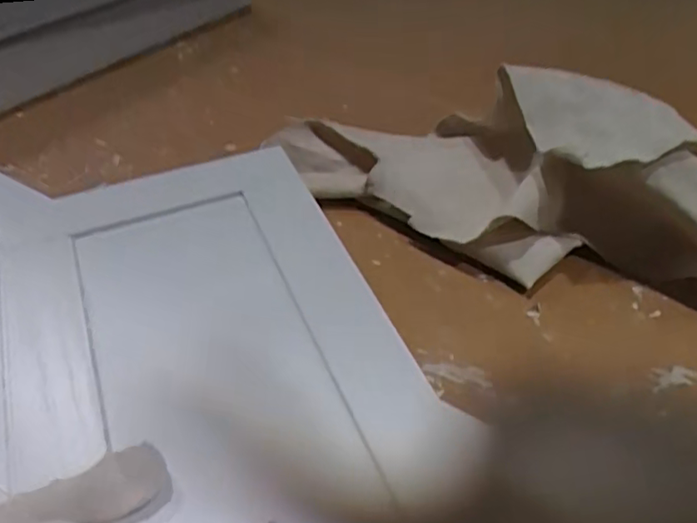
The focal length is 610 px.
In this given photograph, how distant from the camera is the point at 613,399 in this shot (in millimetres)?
345

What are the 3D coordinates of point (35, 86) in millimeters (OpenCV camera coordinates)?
(-269, -151, 544)

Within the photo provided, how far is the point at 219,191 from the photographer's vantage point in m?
0.393

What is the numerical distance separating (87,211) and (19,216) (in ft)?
0.154

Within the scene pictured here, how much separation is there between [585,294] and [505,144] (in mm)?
155

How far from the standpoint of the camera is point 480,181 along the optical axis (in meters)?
0.474

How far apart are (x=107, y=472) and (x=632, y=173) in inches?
12.92

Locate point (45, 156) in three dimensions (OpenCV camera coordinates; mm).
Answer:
(-252, -87, 527)

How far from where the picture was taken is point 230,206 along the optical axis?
387 mm

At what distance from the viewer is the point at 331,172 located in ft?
1.507

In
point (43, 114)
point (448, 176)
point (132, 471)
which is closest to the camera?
point (132, 471)

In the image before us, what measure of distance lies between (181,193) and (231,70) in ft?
1.167

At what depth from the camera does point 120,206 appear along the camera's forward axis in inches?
15.22

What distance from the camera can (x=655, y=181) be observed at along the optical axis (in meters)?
0.372

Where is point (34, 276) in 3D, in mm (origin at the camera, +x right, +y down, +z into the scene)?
(-173, 8, 350)

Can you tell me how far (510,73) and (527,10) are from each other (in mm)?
125

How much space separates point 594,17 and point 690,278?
0.201m

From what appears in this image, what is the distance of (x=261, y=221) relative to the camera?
1.230 ft

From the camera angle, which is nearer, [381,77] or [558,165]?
[558,165]

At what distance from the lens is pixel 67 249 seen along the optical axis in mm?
360

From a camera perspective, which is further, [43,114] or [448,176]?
[43,114]

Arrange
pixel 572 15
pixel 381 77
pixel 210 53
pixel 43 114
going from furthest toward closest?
pixel 210 53, pixel 43 114, pixel 381 77, pixel 572 15

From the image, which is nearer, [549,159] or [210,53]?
[549,159]
